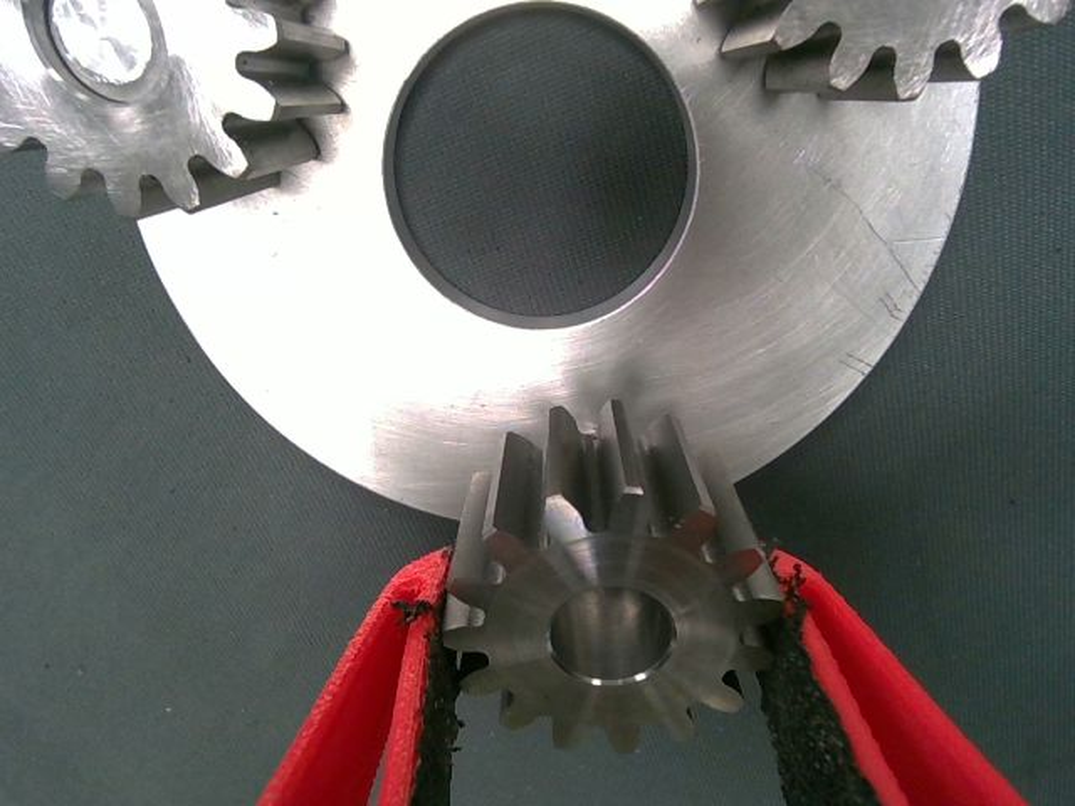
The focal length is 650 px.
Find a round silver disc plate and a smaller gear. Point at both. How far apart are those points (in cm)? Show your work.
Round silver disc plate: at (797, 264), depth ~ 10.7 cm
Smaller gear: at (610, 591), depth ~ 8.2 cm
Gap across the image ~ 5.8 cm
Depth gap = 10.7 - 8.2 = 2.5 cm
Straight-line distance = sqrt(gap across the image**2 + depth gap**2) = sqrt(5.8**2 + 2.5**2) = 6.3 cm
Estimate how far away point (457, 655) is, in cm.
8.3
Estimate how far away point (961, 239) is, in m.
0.115
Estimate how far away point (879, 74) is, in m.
0.073
